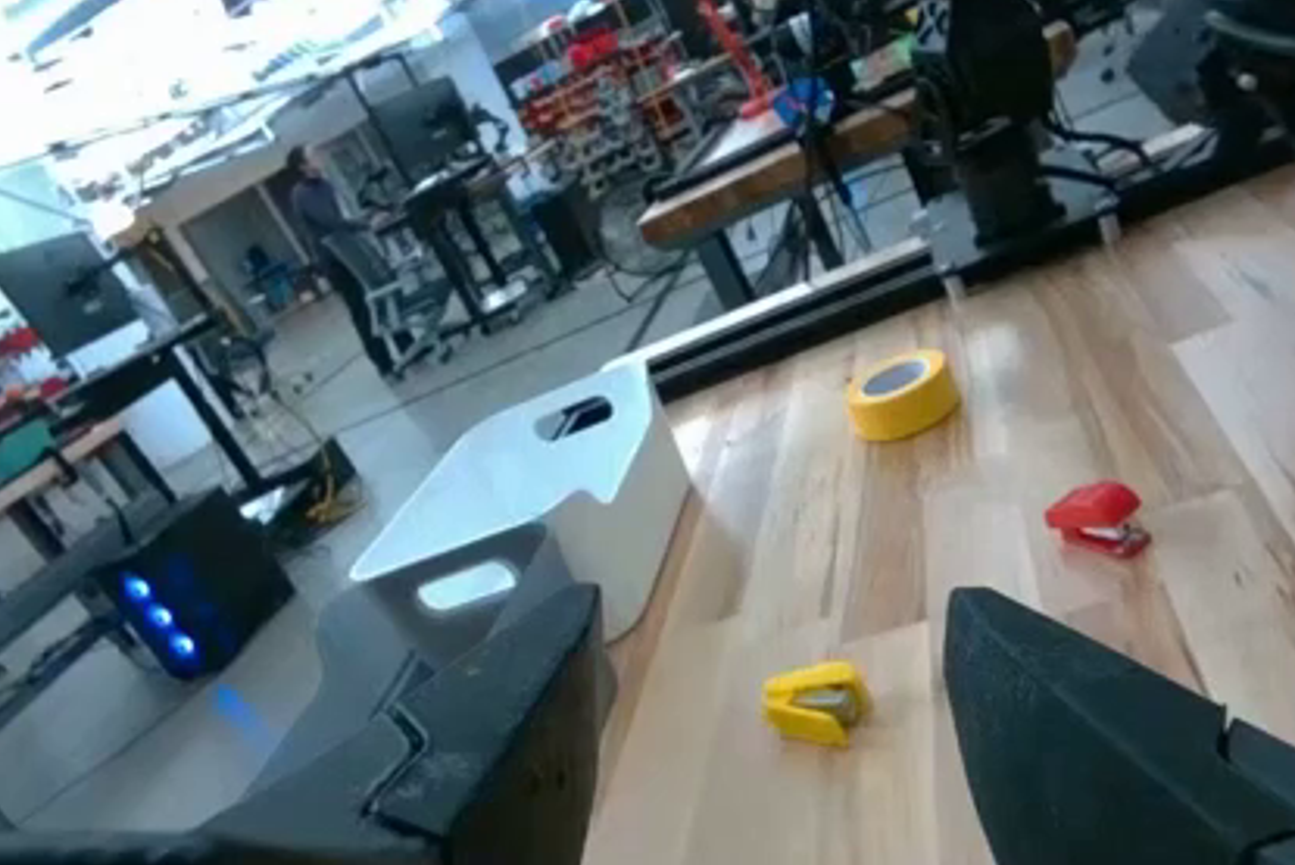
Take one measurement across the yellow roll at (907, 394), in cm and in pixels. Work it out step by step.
Actual size ≈ 5.9 cm
Edge pixels: (849, 414), (950, 380)
Size in pixels = sqrt((950 - 849)^2 + (414 - 380)^2) = 107 px
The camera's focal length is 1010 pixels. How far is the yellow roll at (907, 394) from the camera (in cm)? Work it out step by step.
Depth = focal length * actual size / size in pixels = 1010 * 5.9 / 107 = 55.7 cm
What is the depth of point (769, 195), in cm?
168.6
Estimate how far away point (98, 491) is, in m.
3.542
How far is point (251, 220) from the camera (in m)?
4.872
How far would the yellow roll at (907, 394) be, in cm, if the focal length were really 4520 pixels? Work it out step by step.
Depth = focal length * actual size / size in pixels = 4520 * 5.9 / 107 = 249.2 cm
